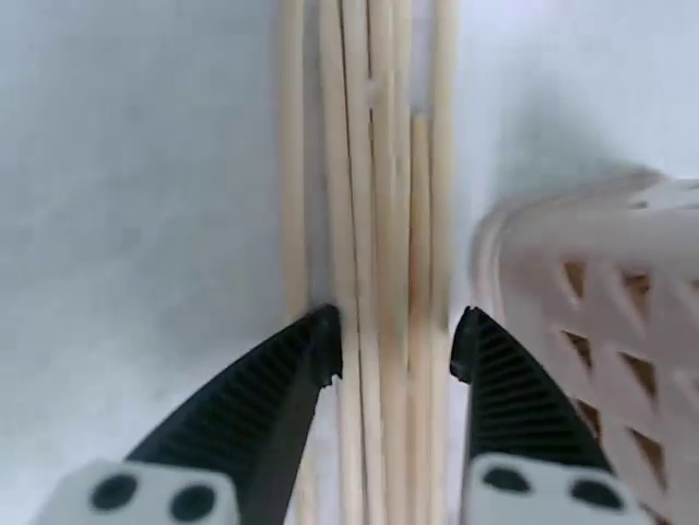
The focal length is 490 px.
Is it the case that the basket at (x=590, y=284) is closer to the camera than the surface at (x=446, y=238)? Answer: Yes
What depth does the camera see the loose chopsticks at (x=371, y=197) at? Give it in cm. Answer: The loose chopsticks at (x=371, y=197) sits about 14.0 centimetres away.
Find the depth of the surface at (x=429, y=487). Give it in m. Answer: Depth: 0.154 metres.
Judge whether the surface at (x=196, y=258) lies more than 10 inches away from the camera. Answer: No
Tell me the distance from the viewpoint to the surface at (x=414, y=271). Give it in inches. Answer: 5.8 inches, roughly.
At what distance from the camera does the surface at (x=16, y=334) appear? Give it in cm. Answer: Approximately 12.2 centimetres.
